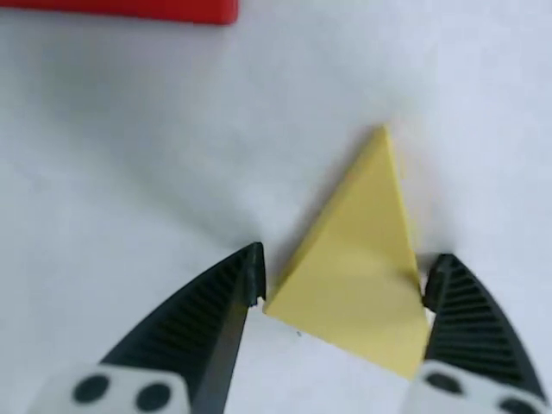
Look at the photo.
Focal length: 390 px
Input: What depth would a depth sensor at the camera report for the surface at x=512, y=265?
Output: 12.4 cm
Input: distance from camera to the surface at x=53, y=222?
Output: 13.5 cm
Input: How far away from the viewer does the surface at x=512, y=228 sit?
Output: 11.8 cm
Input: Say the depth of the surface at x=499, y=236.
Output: 11.9 cm
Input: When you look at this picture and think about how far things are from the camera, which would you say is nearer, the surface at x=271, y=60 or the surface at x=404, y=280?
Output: the surface at x=271, y=60
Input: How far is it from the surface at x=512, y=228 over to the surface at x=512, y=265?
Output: 1.4 cm
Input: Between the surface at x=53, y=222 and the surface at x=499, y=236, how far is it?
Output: 14.7 cm
